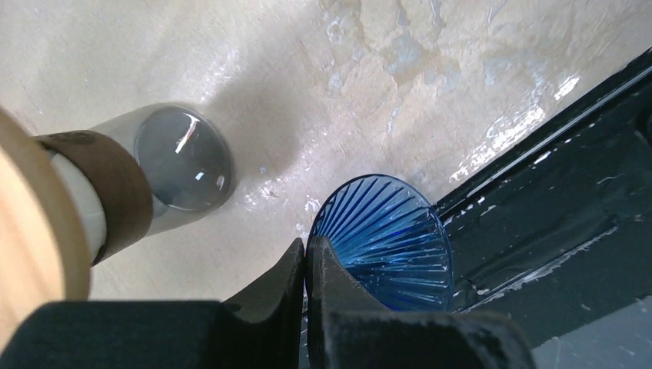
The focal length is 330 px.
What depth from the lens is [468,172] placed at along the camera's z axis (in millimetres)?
211

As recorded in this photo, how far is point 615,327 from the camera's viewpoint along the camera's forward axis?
0.699 ft

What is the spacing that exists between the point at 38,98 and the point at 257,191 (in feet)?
0.65

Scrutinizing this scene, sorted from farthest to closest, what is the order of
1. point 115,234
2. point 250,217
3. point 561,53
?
point 250,217
point 561,53
point 115,234

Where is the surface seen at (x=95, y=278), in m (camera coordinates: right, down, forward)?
(-0.224, 0.087, 0.311)

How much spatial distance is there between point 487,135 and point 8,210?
0.23 metres

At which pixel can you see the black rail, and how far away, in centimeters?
[553, 231], 20.6 centimeters

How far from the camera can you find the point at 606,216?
196 mm

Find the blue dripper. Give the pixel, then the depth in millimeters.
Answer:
(388, 242), 178 millimeters

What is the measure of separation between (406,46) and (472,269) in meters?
0.15

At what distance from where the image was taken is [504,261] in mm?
218

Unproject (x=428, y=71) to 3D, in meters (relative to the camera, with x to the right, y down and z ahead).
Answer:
(0.059, -0.070, 0.199)

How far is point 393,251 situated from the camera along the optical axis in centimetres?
17.9

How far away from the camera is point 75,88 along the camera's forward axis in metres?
0.26

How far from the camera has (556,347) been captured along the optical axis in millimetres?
226

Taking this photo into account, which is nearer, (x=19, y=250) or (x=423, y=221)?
(x=19, y=250)

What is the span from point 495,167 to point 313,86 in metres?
0.13

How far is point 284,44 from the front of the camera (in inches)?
8.36

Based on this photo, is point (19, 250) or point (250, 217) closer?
point (19, 250)
